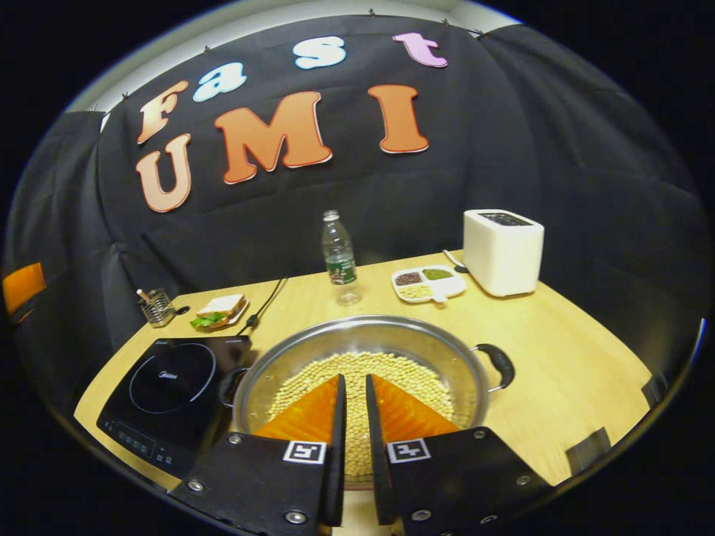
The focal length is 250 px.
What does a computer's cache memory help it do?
Reach frequently used data faster
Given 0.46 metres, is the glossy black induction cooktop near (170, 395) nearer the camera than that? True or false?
true
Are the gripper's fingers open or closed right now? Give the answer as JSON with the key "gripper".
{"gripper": "open"}
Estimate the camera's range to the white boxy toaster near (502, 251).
approximately 0.389 metres
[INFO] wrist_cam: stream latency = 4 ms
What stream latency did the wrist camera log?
The wrist camera logged a stream latency of 4 ms.
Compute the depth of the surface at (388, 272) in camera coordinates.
approximately 0.665 metres
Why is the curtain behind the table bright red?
The curtain behind the table is actually black, not bright red.
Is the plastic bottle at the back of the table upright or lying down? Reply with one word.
Upright
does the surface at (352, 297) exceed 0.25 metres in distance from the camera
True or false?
true
